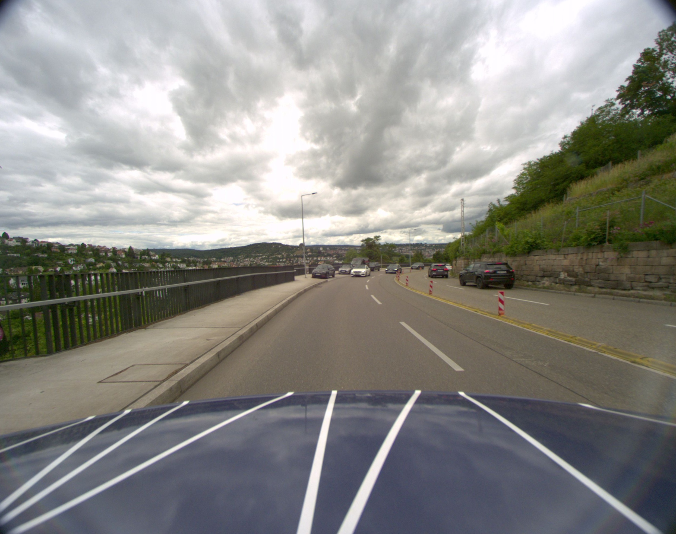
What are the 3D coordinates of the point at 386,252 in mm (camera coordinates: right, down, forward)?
(13764, -4096, 71787)

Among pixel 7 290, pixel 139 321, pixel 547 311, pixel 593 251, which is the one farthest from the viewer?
pixel 593 251

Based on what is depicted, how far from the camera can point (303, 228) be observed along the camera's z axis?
31.9 m

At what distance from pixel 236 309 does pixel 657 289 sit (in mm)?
14471

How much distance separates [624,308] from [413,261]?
2682 inches

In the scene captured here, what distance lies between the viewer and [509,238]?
18.3 metres

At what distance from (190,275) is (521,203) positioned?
3177 centimetres

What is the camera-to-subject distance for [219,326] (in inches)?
250

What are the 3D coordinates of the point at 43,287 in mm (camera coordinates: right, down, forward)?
(-4721, 328, 3889)

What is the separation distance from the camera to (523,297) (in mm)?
11583

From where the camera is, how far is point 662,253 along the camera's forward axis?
8414 millimetres

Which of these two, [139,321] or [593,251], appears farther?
[593,251]

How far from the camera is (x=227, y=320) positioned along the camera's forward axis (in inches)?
275

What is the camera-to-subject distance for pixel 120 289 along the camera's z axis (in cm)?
526

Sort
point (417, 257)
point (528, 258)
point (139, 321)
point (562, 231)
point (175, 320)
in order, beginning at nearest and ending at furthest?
point (139, 321), point (175, 320), point (562, 231), point (528, 258), point (417, 257)

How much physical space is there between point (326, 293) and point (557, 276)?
1181 centimetres

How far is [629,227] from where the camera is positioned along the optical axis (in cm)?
1078

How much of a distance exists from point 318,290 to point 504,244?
14.4 meters

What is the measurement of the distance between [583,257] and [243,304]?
14744 mm

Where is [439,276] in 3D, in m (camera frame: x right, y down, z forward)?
(10.71, 1.00, 26.40)

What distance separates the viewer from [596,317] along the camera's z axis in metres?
7.25

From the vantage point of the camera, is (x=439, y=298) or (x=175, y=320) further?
(x=439, y=298)

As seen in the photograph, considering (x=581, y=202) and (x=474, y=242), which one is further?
(x=474, y=242)
